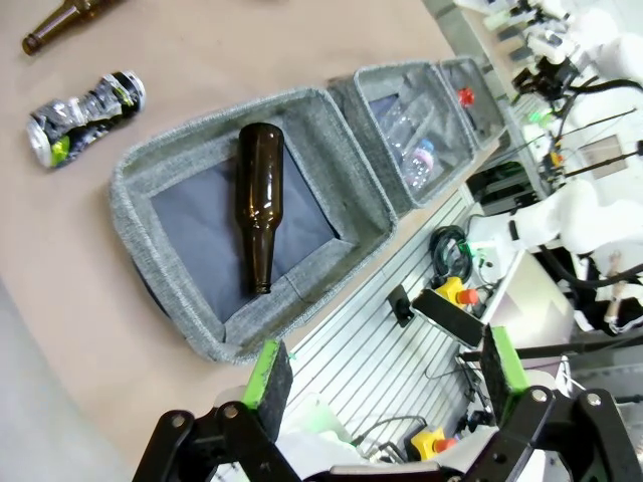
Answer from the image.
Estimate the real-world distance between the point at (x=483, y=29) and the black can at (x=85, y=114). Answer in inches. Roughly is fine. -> approx. 78 in
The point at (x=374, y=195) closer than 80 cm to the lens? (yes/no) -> yes
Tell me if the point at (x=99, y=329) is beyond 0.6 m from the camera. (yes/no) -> no
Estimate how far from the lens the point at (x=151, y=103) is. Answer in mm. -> approx. 376 mm
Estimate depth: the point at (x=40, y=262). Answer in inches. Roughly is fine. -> approx. 11 in
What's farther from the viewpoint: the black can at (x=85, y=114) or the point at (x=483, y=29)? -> the point at (x=483, y=29)
